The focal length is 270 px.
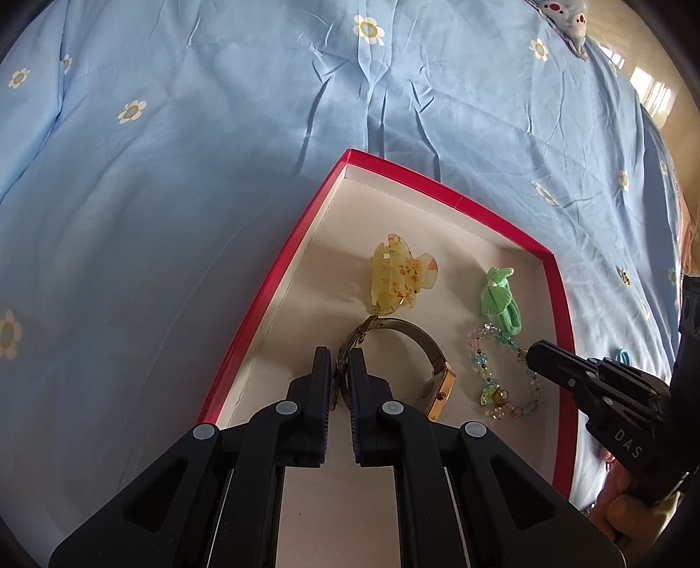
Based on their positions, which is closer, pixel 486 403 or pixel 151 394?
pixel 151 394

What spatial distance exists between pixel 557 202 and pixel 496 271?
24.9 cm

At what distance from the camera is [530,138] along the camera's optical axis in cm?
29.5

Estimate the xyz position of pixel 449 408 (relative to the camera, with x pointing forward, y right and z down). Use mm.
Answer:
(130, 62, 67)

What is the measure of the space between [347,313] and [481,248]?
136 millimetres

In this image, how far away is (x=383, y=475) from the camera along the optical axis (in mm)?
104

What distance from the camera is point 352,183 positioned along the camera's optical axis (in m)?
0.202

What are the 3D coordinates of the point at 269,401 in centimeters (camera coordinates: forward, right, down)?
(11.4, -3.1, 5.3)

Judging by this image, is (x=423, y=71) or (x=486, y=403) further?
(x=423, y=71)

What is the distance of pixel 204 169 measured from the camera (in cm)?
20.0

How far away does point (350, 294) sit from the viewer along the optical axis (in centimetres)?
15.2

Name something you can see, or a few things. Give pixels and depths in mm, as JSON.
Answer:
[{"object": "blue bed", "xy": [174, 196], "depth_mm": 176}, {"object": "yellow hair clip", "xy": [400, 279], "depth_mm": 137}]

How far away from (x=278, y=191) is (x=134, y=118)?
0.262 metres

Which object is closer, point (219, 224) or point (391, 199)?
point (219, 224)

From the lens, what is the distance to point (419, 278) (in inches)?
5.58

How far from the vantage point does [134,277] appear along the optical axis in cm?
13.6

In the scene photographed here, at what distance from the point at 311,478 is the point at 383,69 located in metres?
0.393

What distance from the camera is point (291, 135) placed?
0.252 metres
